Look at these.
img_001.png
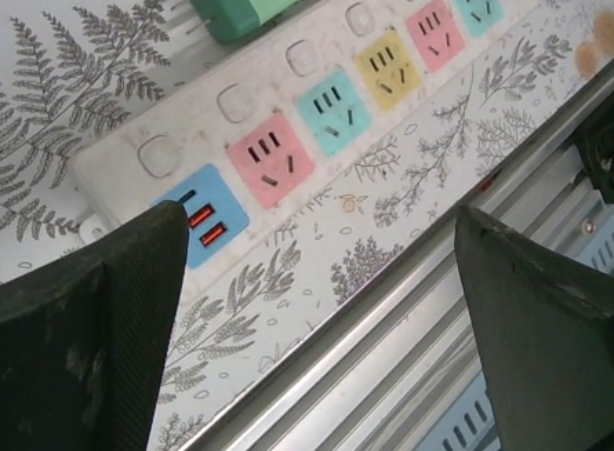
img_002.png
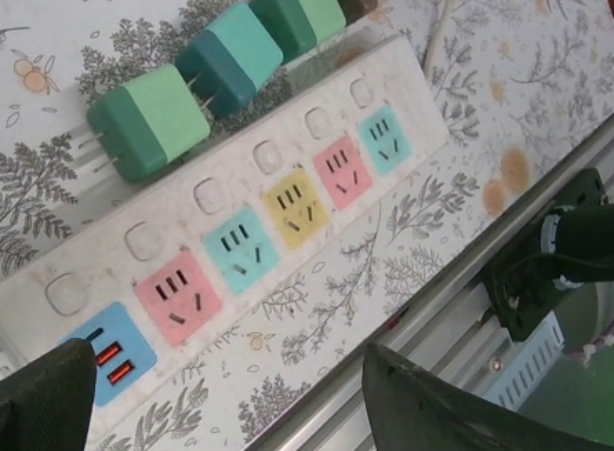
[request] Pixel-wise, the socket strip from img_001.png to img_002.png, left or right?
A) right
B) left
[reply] B) left
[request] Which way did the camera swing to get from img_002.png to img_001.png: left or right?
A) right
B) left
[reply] B) left
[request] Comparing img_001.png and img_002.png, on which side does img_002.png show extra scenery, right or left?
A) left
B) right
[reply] B) right
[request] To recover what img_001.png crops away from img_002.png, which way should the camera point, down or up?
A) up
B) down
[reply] A) up
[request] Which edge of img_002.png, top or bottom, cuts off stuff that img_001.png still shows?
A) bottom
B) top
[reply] A) bottom
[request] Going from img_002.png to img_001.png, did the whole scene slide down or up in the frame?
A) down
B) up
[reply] B) up
